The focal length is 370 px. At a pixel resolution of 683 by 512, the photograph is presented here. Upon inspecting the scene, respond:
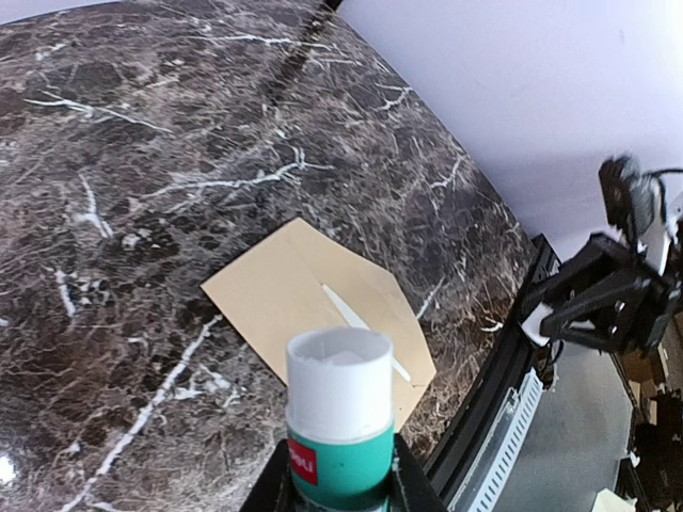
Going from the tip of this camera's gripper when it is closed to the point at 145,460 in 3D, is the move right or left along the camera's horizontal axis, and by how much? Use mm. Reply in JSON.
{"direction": "left", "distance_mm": 133}

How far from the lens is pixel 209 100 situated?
1.252ft

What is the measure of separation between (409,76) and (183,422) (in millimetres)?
787

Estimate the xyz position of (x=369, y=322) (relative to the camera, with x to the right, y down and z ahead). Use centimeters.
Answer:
(3.6, 6.2, 34.7)

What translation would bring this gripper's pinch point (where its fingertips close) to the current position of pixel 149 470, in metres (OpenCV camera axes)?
(-0.130, 0.095, 0.112)

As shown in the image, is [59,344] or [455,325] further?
[455,325]

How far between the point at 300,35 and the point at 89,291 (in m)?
0.53

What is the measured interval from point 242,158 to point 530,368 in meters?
0.49

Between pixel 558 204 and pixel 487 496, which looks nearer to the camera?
pixel 487 496

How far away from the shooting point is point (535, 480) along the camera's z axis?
15.11 inches

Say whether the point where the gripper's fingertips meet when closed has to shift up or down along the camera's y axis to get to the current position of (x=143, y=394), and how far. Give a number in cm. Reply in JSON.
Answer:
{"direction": "down", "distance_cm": 4.4}

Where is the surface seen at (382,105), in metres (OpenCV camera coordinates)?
(0.084, -0.256, 0.575)

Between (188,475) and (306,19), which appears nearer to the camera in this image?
(188,475)

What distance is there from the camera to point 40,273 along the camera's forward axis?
8.58 inches

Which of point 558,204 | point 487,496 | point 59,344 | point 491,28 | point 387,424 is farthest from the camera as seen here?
point 558,204

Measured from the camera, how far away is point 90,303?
0.765 feet

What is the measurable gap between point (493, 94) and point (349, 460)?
762mm

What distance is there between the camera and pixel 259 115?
41.3 centimetres

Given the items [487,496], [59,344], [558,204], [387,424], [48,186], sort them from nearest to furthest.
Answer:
[387,424] < [59,344] < [48,186] < [487,496] < [558,204]

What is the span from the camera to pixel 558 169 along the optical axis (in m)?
0.63

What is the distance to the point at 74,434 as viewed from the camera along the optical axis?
0.615 ft

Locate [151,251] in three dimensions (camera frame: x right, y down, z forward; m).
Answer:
(-0.150, -0.005, 0.277)

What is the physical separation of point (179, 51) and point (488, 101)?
1.920 ft

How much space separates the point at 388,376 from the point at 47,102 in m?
0.40

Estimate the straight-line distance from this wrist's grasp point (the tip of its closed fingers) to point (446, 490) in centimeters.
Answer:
31.4

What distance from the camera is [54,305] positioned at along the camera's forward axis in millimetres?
217

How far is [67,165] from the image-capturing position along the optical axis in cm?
26.2
